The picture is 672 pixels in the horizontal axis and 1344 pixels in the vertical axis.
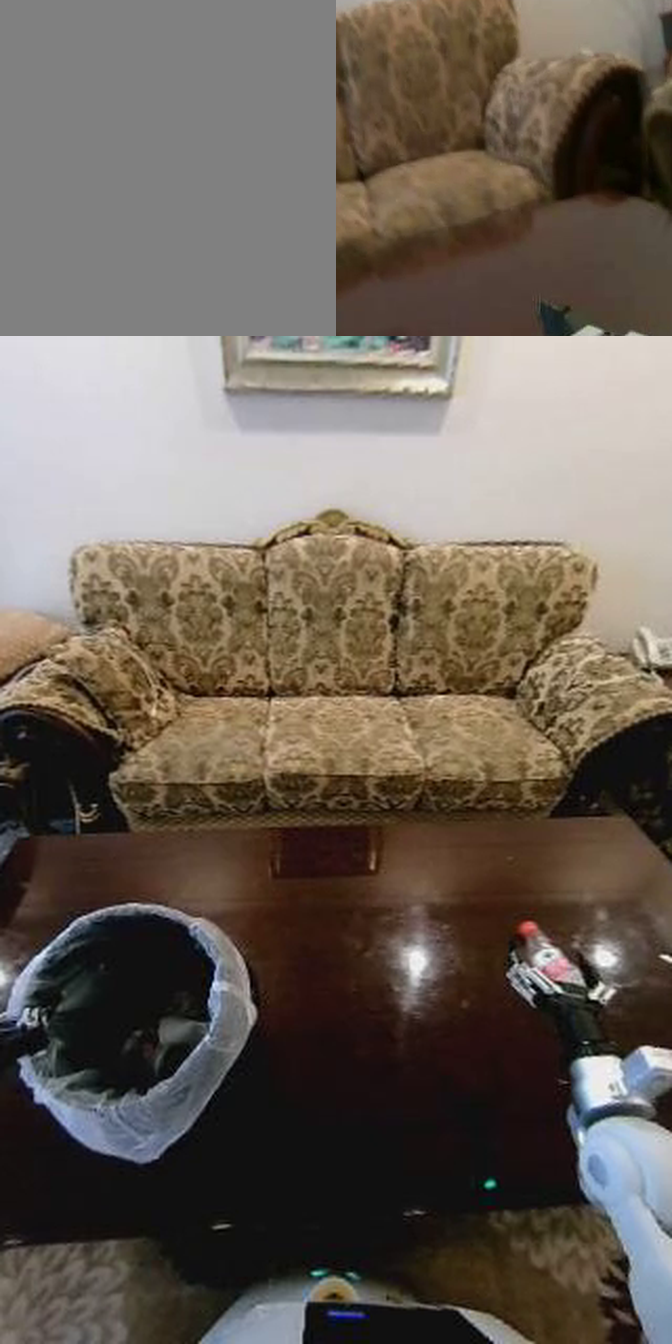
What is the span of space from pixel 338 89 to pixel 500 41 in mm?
689

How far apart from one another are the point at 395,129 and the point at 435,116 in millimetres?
168

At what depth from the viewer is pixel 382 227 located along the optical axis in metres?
1.12

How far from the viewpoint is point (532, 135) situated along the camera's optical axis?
4.497 feet

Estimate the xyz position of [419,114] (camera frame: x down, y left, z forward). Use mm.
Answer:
(-163, 337, 1669)

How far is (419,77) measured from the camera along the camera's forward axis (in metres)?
1.67

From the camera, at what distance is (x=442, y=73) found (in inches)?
67.18

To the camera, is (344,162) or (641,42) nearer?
(344,162)

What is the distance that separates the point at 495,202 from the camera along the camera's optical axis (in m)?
1.20

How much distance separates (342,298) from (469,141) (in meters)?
1.17

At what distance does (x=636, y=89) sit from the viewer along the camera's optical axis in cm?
132.5

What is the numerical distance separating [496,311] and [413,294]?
0.14 meters

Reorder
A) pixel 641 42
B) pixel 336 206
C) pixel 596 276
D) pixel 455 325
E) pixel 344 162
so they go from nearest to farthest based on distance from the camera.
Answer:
pixel 455 325 → pixel 596 276 → pixel 336 206 → pixel 344 162 → pixel 641 42

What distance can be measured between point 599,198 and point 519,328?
0.40 meters

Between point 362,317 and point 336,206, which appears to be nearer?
point 362,317

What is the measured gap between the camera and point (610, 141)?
1.35 metres

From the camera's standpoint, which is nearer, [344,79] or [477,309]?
[477,309]

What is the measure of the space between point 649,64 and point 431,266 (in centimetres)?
203.6

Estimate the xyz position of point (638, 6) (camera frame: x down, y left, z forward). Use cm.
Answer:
(-63.3, -67.7, 240.7)

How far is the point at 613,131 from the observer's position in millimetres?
1348

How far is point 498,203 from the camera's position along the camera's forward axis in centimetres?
120.1

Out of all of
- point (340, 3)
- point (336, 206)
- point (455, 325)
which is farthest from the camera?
point (340, 3)

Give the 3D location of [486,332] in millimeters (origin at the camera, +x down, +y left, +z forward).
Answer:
(142, 22, 491)
